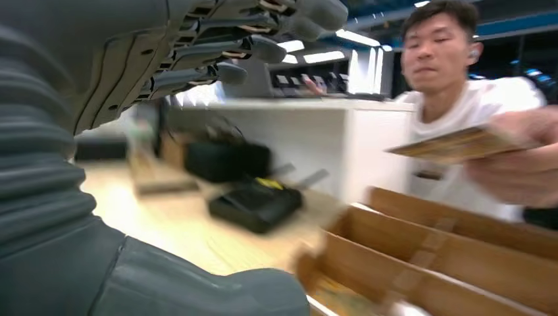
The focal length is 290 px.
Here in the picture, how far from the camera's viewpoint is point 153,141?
1.131 m

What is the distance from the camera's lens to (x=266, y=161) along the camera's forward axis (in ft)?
3.012

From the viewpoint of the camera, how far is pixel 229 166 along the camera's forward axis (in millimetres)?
834

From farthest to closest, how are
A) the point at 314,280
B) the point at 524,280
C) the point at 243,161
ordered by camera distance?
the point at 243,161 > the point at 314,280 > the point at 524,280

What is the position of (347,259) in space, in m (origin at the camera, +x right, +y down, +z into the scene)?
(0.069, 0.101, 0.290)

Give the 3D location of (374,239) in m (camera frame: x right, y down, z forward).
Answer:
(0.105, 0.087, 0.314)

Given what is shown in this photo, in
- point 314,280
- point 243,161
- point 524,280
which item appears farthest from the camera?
point 243,161

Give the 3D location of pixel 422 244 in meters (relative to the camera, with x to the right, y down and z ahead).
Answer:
(0.141, 0.082, 0.278)

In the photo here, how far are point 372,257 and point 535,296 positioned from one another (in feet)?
0.403

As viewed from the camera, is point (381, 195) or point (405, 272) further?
point (381, 195)

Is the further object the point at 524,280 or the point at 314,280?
the point at 314,280

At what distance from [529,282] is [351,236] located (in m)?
0.157

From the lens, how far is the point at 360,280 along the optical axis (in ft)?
0.929

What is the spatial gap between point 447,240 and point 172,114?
1115 mm

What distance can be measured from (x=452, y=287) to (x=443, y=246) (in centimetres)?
4.4

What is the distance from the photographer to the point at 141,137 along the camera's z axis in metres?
1.129

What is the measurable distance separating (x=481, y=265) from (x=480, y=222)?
0.041 metres

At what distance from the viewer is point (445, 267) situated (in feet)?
0.866

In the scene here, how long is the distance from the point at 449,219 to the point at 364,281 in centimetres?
10.6

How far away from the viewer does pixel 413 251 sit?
0.285 metres

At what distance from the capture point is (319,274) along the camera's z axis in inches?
12.11

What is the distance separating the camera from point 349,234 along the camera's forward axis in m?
0.330
